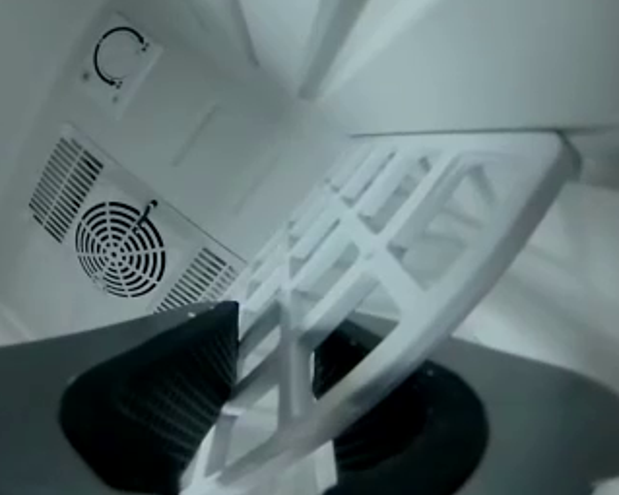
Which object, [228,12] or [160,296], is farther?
[160,296]

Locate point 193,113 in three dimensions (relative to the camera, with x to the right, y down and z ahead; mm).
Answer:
(-82, -91, 180)

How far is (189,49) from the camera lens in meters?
0.16

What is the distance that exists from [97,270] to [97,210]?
2.13 inches

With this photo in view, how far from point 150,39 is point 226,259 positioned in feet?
0.58

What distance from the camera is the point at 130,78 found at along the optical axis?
165mm

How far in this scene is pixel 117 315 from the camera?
0.777 ft

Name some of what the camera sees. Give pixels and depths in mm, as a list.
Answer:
- shelf (416,222): 89 mm

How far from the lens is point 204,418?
100 mm

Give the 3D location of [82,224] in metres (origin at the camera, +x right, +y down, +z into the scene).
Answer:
(-0.184, -0.010, 0.202)

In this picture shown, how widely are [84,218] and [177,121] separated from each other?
0.376 ft

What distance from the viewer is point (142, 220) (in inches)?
8.02

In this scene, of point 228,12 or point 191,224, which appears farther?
point 191,224

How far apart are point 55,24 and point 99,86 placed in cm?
6.3

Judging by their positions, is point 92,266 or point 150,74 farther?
point 92,266

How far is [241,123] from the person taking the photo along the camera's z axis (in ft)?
0.61

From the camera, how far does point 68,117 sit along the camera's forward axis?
17.0cm

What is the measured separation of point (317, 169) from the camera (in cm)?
20.3
